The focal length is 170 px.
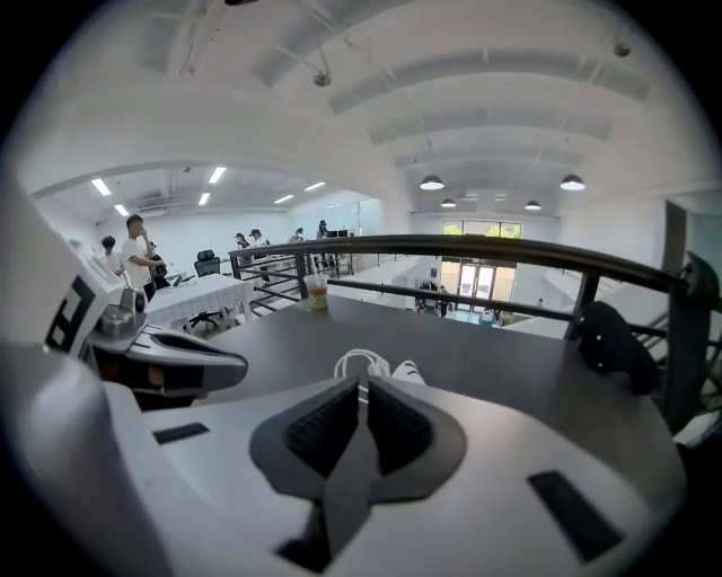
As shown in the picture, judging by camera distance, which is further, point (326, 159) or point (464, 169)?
point (464, 169)

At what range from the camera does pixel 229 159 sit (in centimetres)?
149.4

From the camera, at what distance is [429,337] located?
0.444 meters

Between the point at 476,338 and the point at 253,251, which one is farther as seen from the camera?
the point at 253,251

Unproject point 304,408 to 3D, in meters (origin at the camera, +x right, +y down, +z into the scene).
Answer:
(-0.026, 0.051, 0.064)

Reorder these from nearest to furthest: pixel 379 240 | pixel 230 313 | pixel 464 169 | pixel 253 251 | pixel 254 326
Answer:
pixel 254 326, pixel 379 240, pixel 253 251, pixel 230 313, pixel 464 169

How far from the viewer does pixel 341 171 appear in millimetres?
3202

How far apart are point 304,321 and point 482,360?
53.6 cm

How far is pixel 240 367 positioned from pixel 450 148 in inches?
228.91

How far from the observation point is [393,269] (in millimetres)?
5484

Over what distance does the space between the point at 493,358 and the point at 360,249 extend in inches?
25.41

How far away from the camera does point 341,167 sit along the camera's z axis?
317.0 cm

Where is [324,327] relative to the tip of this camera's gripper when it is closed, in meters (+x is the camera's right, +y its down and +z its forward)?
(-0.114, 0.061, 0.419)

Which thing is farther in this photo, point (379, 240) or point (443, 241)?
point (379, 240)

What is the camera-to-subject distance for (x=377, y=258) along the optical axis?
204.22 inches

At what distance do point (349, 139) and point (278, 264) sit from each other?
320.9cm

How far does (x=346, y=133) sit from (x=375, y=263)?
351.8 cm

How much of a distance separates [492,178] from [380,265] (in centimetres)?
470.3

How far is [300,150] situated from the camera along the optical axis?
2314 mm

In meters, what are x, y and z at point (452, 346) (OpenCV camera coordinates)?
(0.230, 0.141, 0.394)

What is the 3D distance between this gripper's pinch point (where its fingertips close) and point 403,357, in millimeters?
304

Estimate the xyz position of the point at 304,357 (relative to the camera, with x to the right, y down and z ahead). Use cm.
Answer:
(-14.1, 16.1, 38.5)

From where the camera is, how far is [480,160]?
3627mm

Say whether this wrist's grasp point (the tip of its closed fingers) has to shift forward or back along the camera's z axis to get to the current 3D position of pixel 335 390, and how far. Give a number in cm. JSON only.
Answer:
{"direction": "back", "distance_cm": 2.0}

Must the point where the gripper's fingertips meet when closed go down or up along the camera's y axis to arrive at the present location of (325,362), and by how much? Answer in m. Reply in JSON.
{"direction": "down", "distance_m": 0.111}

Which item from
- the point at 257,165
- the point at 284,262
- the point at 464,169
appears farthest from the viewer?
the point at 464,169

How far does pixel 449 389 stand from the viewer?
0.273 m
